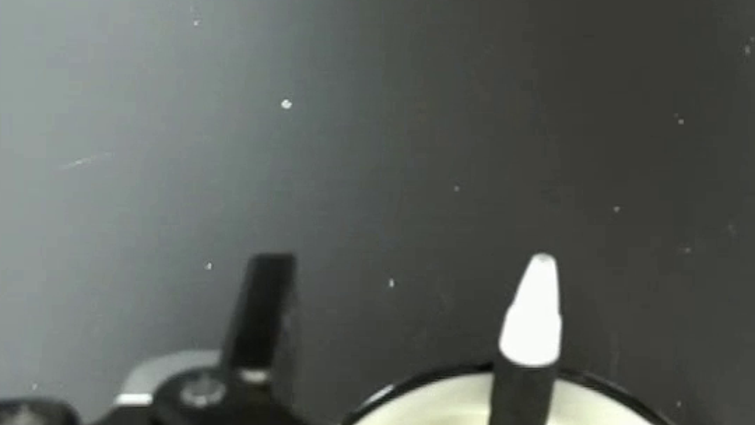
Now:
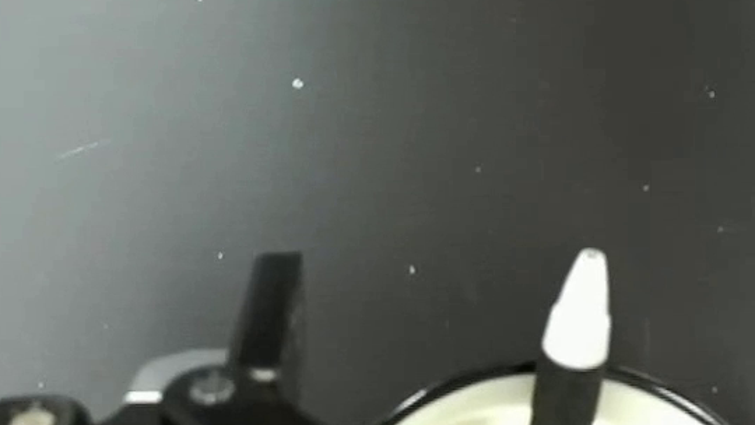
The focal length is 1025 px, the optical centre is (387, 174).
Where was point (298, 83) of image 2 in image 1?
[287, 103]
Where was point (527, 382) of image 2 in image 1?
[486, 382]
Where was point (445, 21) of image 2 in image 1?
[428, 46]
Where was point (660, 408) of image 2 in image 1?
[613, 410]
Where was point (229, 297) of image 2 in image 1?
[221, 300]
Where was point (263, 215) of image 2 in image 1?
[250, 228]
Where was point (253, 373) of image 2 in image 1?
on the gripper
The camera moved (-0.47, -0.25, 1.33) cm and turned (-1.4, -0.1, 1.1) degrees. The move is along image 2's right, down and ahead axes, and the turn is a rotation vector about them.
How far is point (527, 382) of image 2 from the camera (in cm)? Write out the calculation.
Same point in image 1: (486, 382)
Lens distortion: small
With the camera's turn undone = (486, 382) rotated by (1.4, 0.1, -1.1) degrees = (491, 354)
Shift in x = 491 - 527 = -36 px
Pixels from centre = 491 - 387 = 104 px
Depth = (focal length * move right - pixels from centre * move ahead) / shift = (1025 * (-0.47) - 104 * 1.33) / (-36) = (-481.75 - 138.32) / (-36) = -620.07 / (-36) = 17.2 cm
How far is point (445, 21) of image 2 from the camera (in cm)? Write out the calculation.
Same point in image 1: (428, 46)
Lens distortion: small
With the camera's turn undone = (428, 46) rotated by (1.4, 0.1, -1.1) degrees = (427, 20)
Shift in x = 427 - 445 = -18 px
Pixels from centre = 427 - 387 = 40 px
Depth = (focal length * move right - pixels from centre * move ahead) / shift = (1025 * (-0.47) - 40 * 1.33) / (-18) = (-481.75 - 53.2) / (-18) = -534.95 / (-18) = 29.7 cm
